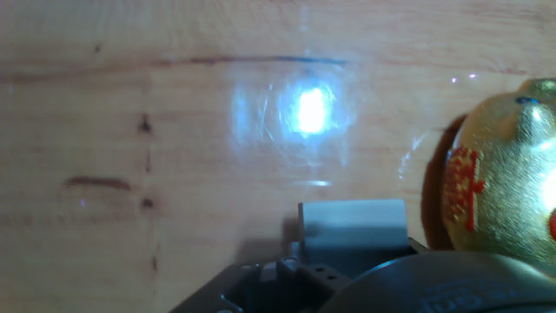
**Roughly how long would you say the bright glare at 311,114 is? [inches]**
roughly 1.6 in

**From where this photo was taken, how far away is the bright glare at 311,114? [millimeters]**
roughly 367 mm

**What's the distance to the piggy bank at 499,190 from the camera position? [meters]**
roughly 0.263 m

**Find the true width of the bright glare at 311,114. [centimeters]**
roughly 2.4 cm

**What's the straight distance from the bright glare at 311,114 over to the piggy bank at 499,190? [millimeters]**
roughly 169 mm

